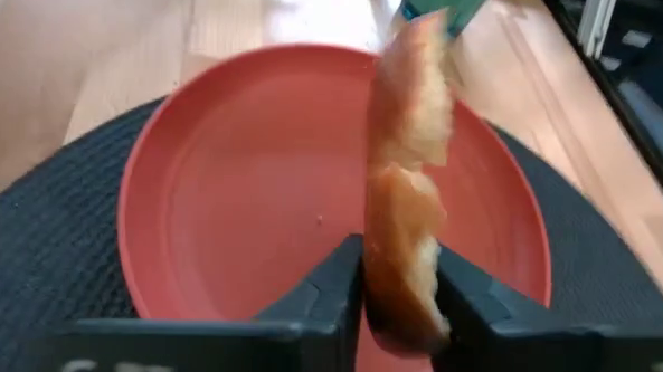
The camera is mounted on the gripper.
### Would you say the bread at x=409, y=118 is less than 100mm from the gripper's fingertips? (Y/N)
Y

